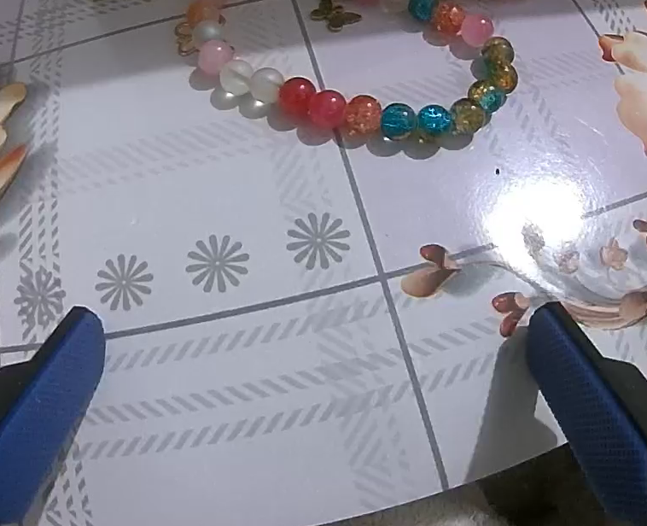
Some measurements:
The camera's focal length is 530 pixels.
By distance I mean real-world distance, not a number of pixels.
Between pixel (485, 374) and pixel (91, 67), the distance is 13.9 cm.
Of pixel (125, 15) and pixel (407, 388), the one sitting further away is pixel (125, 15).
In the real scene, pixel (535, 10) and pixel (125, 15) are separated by 13.7 cm, point to point.
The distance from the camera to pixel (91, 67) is 14.1 cm.
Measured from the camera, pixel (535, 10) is 15.0 cm away.
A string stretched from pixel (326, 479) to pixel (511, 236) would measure 7.2 cm.
